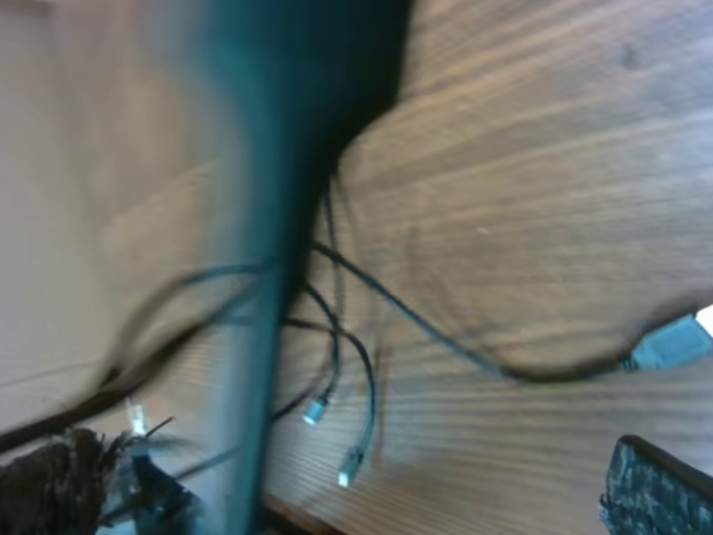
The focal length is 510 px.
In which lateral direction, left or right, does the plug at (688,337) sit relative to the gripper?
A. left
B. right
B.
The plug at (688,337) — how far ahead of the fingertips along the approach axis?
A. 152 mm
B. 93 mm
B.
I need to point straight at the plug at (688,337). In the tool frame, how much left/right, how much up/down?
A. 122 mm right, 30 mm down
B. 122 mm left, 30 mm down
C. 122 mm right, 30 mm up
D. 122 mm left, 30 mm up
A.
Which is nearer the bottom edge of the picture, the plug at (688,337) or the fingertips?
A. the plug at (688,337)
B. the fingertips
B.
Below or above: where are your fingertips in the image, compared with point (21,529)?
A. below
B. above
B.
